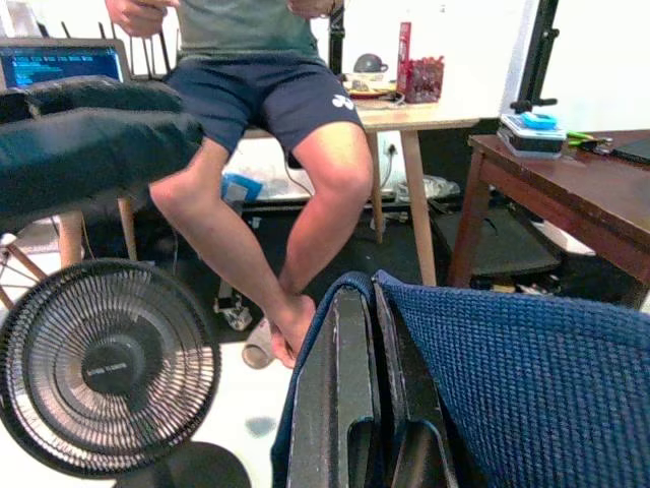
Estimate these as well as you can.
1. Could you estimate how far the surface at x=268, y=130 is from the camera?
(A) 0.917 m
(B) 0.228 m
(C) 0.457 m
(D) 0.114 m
A
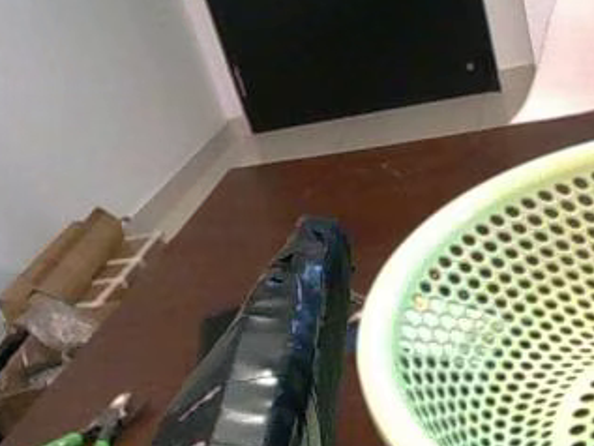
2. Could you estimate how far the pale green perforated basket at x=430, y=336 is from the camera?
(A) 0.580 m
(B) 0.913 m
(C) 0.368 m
C
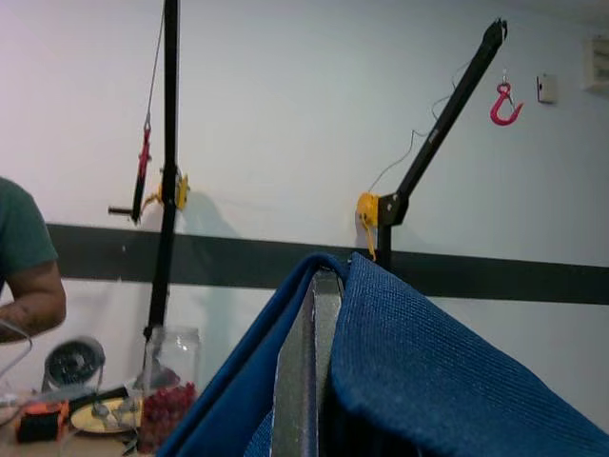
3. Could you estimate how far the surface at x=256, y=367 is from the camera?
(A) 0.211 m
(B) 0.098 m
B
